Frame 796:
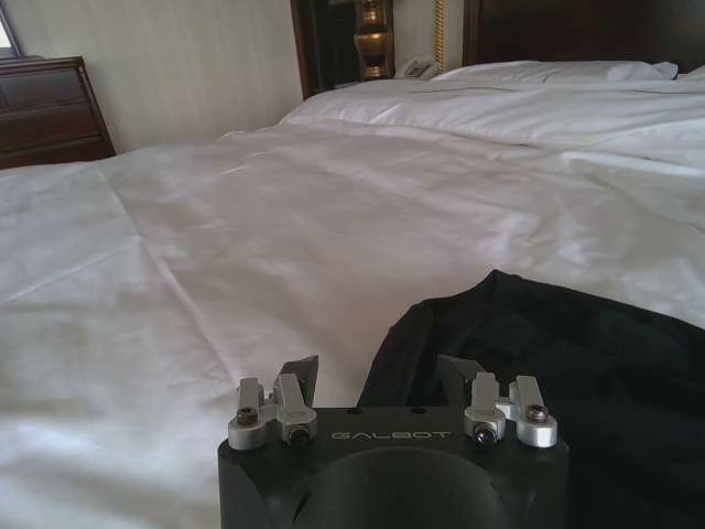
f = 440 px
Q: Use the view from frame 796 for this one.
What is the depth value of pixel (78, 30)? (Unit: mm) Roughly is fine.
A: Approx. 2610 millimetres
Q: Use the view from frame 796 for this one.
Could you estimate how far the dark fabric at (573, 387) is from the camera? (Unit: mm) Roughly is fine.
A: Approx. 272 millimetres
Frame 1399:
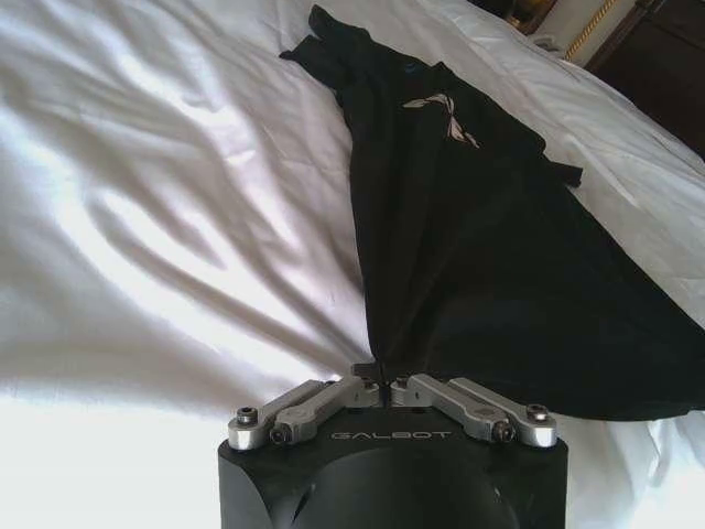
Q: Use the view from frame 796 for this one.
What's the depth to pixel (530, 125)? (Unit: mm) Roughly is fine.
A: Approx. 940 millimetres
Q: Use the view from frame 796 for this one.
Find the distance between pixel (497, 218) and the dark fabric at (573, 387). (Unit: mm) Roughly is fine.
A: Approx. 370 millimetres
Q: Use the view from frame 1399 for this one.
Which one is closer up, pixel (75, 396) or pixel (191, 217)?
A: Pixel (75, 396)
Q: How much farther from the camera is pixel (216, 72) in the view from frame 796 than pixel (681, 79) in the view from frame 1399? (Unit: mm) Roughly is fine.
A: 1332 millimetres
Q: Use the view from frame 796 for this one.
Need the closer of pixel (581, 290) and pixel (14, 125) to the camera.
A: Pixel (581, 290)
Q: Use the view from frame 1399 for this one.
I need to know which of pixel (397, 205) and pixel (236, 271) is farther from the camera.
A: Pixel (397, 205)
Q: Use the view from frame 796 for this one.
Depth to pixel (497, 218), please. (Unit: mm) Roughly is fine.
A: Approx. 607 millimetres
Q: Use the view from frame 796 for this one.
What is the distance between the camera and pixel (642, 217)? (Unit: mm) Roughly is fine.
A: Approx. 579 millimetres
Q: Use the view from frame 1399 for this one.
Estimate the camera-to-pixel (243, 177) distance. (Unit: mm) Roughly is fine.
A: Approx. 325 millimetres
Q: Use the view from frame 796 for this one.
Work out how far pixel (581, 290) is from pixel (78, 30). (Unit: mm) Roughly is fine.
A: Approx. 3241 millimetres
